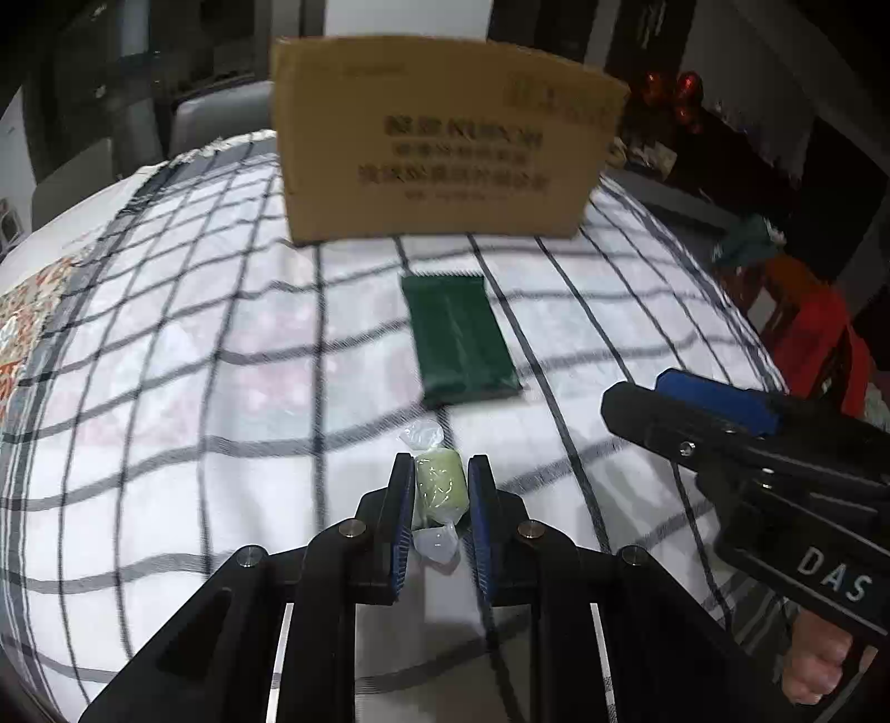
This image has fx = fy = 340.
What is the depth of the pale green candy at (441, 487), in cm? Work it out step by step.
Real span ≈ 2.8 cm
Edge pixels: (434, 448), (449, 523)
Span in pixels = √((449 - 434)² + (523 - 448)²) = 76 px
Distance from the camera = focal length · real span / span in pixels = 340 · 2.8 / 76 = 12.5 cm
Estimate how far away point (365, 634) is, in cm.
9.9
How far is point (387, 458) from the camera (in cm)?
14.3
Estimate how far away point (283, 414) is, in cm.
14.8
